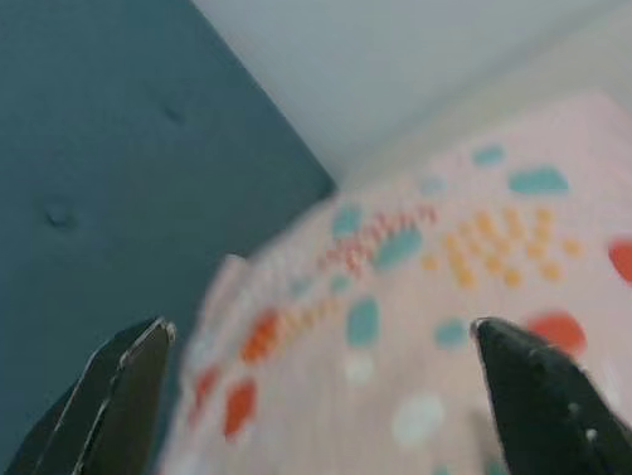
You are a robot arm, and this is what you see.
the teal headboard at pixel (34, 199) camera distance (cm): 38
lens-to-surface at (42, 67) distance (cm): 44
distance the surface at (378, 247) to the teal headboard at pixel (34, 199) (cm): 27
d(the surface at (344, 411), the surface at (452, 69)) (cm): 74
